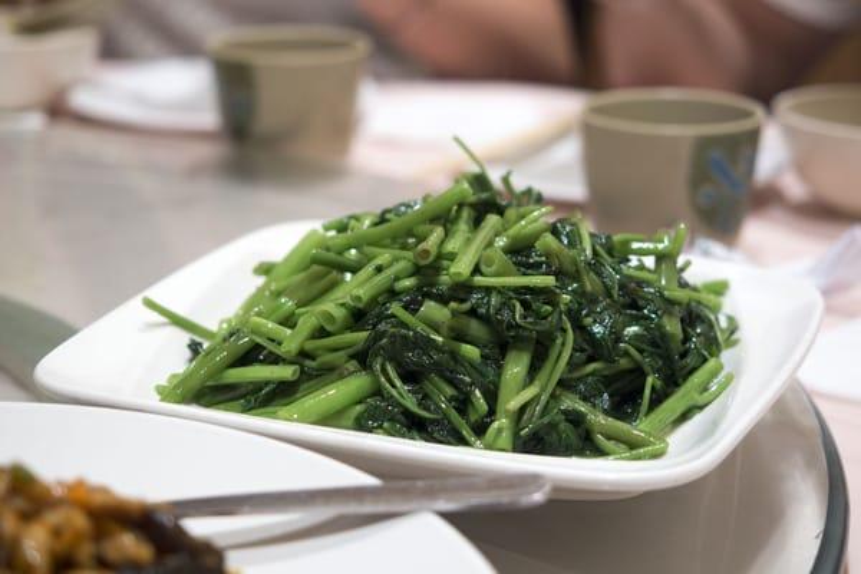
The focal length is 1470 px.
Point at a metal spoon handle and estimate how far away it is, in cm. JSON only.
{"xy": [382, 497], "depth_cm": 40.7}
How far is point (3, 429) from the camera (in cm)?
44.9
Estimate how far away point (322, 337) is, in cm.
51.7
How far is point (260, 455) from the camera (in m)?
0.434
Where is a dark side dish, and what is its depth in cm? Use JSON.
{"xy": [471, 330], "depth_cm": 50.3}
